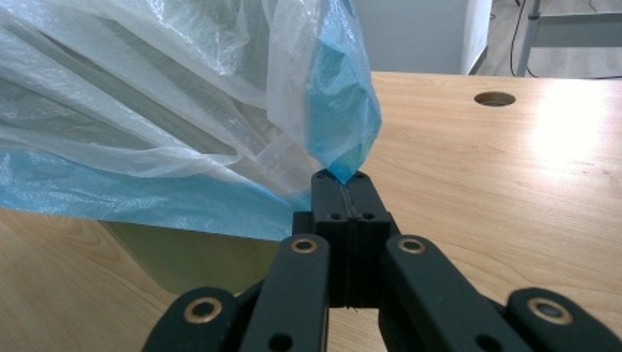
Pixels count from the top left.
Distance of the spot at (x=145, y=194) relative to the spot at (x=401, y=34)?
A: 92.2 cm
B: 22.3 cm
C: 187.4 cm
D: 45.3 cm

C: 187.4 cm

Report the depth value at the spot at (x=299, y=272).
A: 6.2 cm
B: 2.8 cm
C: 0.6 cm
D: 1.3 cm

A: 6.2 cm

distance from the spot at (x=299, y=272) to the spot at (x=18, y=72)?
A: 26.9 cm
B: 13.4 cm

B: 13.4 cm

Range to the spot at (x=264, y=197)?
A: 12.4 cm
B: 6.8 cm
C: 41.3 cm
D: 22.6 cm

A: 12.4 cm

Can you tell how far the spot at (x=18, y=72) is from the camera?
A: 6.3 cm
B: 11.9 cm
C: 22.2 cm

B: 11.9 cm

